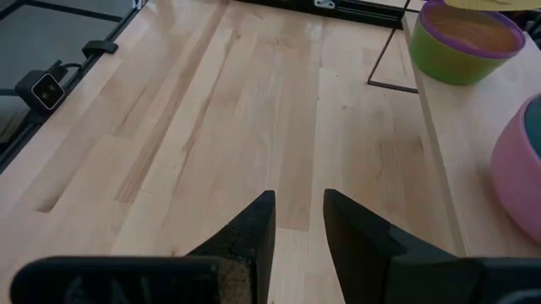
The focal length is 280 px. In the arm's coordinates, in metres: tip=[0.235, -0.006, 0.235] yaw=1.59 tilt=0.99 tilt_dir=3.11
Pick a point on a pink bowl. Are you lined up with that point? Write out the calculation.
Pink bowl: at (516, 161)
Where the gripper would land if lowered vertically: (261, 301)
Gap right in the picture: about 0.174 m
Gap up in the picture: about 0.066 m
Picture right, in the arm's axes = (cos(yaw), sin(yaw)) = (cos(1.59), sin(1.59)) = (-0.019, 1.000)
Picture up, in the arm's axes = (-sin(yaw), cos(yaw)) = (-1.000, -0.019)
Move = gap right * picture right + gap up * picture up = 0.174 * (-0.019, 1.000) + 0.066 * (-1.000, -0.019) = (-0.069, 0.173) m
New position = tip + move = (0.235, -0.006) + (-0.069, 0.173) = (0.166, 0.167) m
Distance to move = sqrt((-0.069)^2 + 0.173^2) = 0.186 m
Lined up (within 0.02 m)? 0.186 >= 0.02, so no
